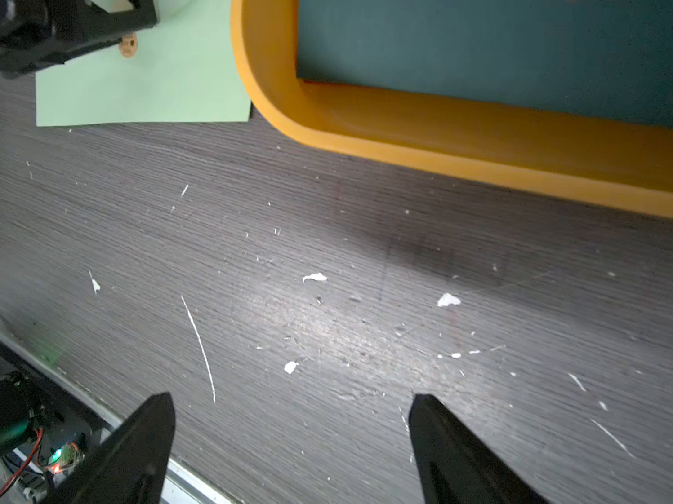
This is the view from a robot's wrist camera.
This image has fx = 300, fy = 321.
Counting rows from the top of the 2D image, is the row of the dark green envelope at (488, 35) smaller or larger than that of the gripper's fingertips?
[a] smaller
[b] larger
[a] smaller
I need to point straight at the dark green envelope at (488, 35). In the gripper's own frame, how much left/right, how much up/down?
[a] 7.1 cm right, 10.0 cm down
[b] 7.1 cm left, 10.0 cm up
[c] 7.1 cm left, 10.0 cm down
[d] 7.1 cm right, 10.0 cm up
[d] 7.1 cm right, 10.0 cm up
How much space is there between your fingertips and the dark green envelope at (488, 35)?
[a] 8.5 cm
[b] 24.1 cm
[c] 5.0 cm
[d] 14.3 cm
[d] 14.3 cm
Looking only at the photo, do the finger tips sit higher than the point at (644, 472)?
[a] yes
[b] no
[a] yes
